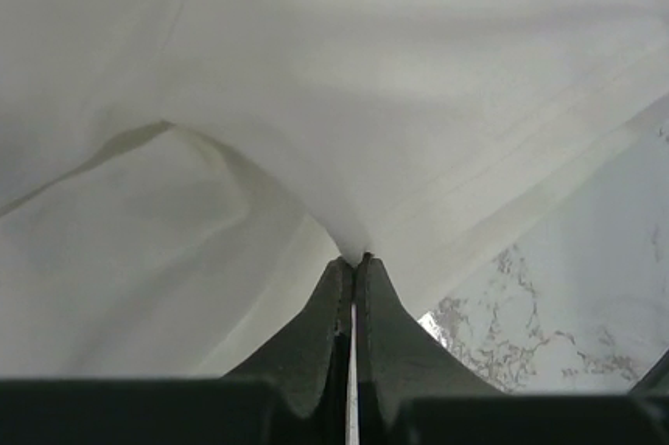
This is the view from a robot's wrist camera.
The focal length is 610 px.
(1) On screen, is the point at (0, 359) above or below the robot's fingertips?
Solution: below
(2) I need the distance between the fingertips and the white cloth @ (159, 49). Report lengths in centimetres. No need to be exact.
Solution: 8
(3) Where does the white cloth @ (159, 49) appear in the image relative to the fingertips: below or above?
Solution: above
